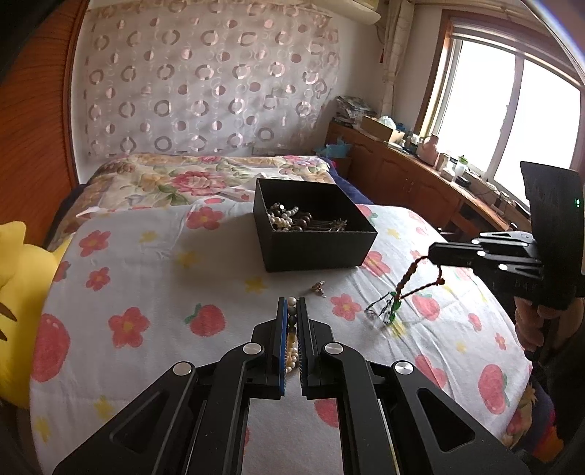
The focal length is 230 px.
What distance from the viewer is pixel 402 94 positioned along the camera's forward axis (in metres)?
1.59

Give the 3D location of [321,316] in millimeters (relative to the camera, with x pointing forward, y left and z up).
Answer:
(219, -30, -68)

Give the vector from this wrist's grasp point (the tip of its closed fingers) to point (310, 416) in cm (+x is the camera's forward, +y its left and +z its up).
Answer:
(0.9, -1.5, -9.6)

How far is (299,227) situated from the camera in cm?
27.6

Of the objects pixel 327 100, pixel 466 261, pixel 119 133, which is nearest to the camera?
pixel 466 261

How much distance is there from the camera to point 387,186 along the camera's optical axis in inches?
61.71

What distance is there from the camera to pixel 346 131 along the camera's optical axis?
6.066 feet

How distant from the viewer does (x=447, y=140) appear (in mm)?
1458

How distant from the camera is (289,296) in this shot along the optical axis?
0.23 m

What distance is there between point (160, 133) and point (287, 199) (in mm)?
1837

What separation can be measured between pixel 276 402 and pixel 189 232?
0.745 feet

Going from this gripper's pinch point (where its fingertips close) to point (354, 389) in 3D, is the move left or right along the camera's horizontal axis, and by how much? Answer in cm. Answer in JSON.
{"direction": "right", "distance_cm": 1.9}

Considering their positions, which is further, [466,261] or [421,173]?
[421,173]

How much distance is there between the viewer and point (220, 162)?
3.820 feet

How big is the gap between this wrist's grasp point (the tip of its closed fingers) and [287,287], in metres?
0.11

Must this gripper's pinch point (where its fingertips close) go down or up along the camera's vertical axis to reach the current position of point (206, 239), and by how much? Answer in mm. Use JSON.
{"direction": "up", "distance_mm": 47}

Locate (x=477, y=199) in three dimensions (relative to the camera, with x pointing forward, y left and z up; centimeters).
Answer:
(109.1, -123.0, 32.8)

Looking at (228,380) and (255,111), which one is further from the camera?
(255,111)

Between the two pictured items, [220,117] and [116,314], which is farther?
[220,117]

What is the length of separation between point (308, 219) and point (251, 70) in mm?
1877

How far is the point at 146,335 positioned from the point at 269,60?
82.25 inches

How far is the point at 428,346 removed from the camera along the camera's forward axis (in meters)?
0.21

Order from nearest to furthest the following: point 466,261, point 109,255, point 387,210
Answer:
point 466,261 < point 109,255 < point 387,210

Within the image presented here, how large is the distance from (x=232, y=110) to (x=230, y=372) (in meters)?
2.05

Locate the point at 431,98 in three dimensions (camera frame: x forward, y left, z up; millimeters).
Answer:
(1358, -1228, 1325)

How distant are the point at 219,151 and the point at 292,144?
2.318ft

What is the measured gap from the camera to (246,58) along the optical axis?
1.33 meters
